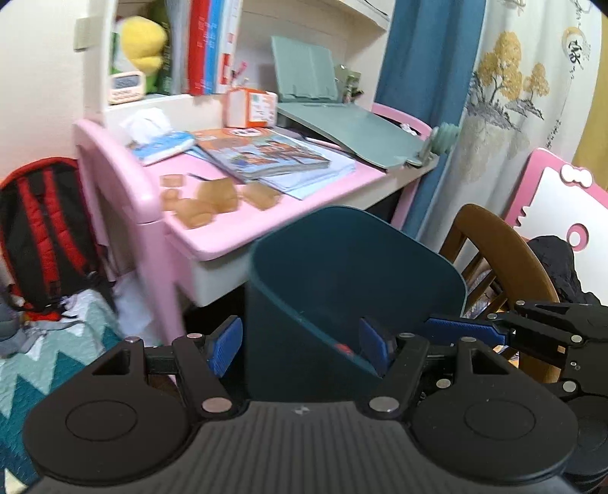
Depth reading at the spot at <454, 135>? Answer in a sentence.
Answer:
From the look of it, the spot at <454, 135> is 61.3 centimetres from the camera.
Please tell me the depth of the spot at <402, 353> as seen from the camera. Answer in a sentence.
Answer:
The camera sees the spot at <402, 353> at a depth of 8.7 centimetres.
From the camera's viewpoint, is the spot at <215, 451> closer in than the spot at <65, 323>? Yes or no?
Answer:
yes
ok so the spot at <211, 252> and the spot at <295, 179>, which one is further away from the camera in this shot
Answer in a sentence.
Answer:
Between the spot at <211, 252> and the spot at <295, 179>, the greater distance from the camera belongs to the spot at <295, 179>.
